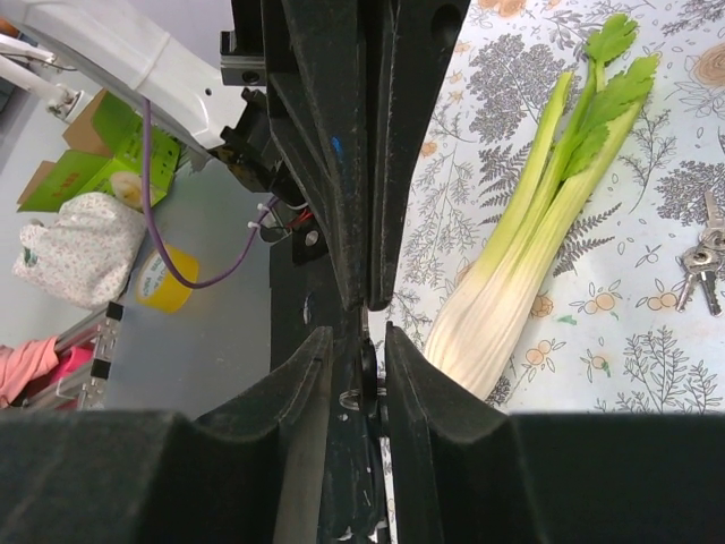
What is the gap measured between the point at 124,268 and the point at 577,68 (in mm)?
769

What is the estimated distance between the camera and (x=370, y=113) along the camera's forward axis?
0.116 meters

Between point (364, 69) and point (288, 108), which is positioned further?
point (288, 108)

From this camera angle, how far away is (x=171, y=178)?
882 millimetres

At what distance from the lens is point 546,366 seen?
311 millimetres

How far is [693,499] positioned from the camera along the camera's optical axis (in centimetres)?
3.1

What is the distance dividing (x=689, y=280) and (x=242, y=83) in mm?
286

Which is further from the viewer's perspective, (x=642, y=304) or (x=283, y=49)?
(x=642, y=304)

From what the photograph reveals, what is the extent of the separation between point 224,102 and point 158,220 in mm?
498

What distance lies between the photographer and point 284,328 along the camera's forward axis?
0.495 m

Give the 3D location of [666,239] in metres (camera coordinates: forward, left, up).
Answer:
(0.296, -0.204, 0.025)

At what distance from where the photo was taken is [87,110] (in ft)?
2.762

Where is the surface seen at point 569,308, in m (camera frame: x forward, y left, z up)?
(0.317, -0.148, -0.023)

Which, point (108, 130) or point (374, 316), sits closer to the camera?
point (374, 316)

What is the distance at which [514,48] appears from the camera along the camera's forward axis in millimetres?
454

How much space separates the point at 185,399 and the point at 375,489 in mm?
313

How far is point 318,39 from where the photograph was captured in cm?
10.4

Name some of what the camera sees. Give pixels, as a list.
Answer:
- key (364,366)
